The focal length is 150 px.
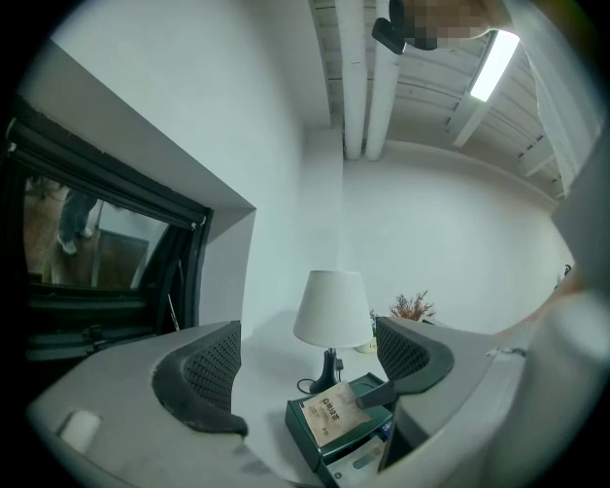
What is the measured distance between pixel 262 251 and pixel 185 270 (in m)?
0.40

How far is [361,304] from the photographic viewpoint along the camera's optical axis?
0.31m

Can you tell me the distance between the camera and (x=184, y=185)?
0.44 m

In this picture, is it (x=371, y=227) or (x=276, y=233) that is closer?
(x=276, y=233)

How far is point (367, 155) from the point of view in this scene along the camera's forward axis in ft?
4.29

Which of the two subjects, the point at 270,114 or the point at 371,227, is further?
the point at 371,227

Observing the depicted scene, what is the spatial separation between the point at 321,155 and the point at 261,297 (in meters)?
1.31

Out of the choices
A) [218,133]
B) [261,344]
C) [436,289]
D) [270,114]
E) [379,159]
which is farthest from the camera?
[379,159]

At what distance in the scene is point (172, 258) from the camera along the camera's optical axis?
2.008ft

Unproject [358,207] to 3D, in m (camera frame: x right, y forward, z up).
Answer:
(0.493, 1.273, 0.334)

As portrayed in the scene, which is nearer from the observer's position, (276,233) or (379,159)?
(276,233)

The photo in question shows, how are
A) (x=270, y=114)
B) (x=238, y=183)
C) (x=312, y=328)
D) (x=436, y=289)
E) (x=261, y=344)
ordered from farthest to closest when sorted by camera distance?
(x=436, y=289) > (x=270, y=114) > (x=261, y=344) > (x=238, y=183) > (x=312, y=328)

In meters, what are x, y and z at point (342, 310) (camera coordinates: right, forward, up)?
(0.081, 0.297, -0.145)

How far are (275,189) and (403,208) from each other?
3.736 ft

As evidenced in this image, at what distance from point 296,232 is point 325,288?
2.929 feet

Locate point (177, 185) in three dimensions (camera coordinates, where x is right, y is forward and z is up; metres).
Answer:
(-0.490, 0.433, 0.226)

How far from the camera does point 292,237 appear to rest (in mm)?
1149

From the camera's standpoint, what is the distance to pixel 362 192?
4.228 ft

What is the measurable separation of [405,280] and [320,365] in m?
1.02

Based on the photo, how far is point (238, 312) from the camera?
566mm

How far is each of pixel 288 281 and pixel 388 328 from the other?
1115mm

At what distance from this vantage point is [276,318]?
2.954ft

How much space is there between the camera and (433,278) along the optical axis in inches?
39.84
